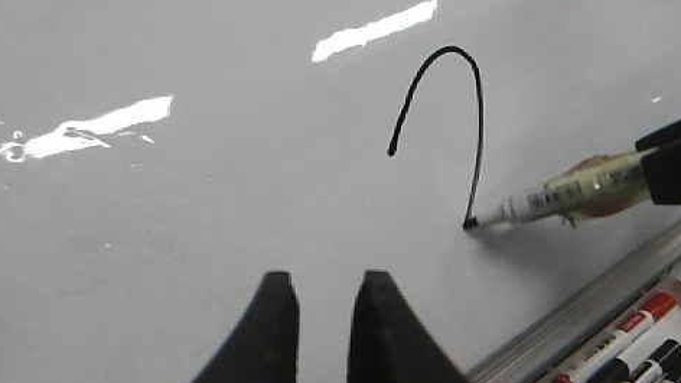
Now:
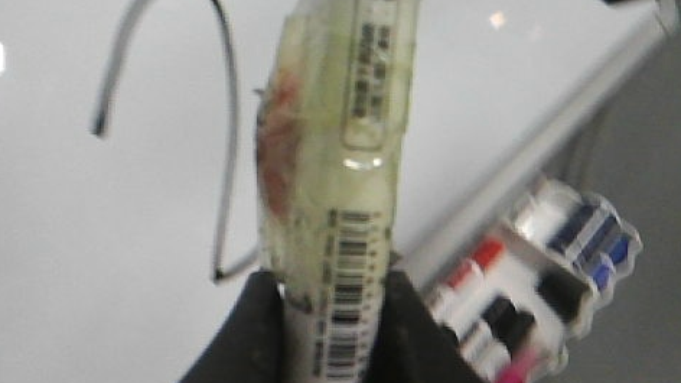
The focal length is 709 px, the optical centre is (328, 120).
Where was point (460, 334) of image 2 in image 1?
[632, 368]
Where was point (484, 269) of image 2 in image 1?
[654, 315]
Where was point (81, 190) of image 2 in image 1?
[382, 186]
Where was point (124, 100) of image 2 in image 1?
[410, 126]
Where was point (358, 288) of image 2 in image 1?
moved
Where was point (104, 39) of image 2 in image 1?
[400, 82]
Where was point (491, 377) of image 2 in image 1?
out of view
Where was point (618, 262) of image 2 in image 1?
out of view
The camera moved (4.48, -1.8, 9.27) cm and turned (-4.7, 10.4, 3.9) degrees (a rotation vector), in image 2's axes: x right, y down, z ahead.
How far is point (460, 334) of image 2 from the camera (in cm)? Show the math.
Match in image 1: (632, 368)
Lens distortion: small
With the camera's turn undone = (632, 368) rotated by (4.7, -10.4, -3.9) degrees = (497, 277)
Shift in y = 277 - 334 = -57 px
Pixels from centre = 277 - 120 = 157 px
Depth = (focal length * move down - pixels from centre * move ahead) / shift = (709 * (-1.8) - 157 * 9.27) / (-57) = (-1276.2 - 1455.39) / (-57) = -2731.59 / (-57) = 47.9 cm
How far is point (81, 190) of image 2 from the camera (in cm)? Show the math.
Match in image 1: (382, 186)
Lens distortion: small
With the camera's turn undone = (382, 186) rotated by (4.7, -10.4, -3.9) degrees = (255, 128)
Shift in x = 255 - 81 = 174 px
Pixels from centre = 255 - 328 = -73 px
Depth = (focal length * move right - pixels from centre * move ahead) / shift = (709 * 4.48 - (-73) * 9.27) / 174 = (3176.32 - (-676.71)) / 174 = 3853.03 / 174 = 22.1 cm
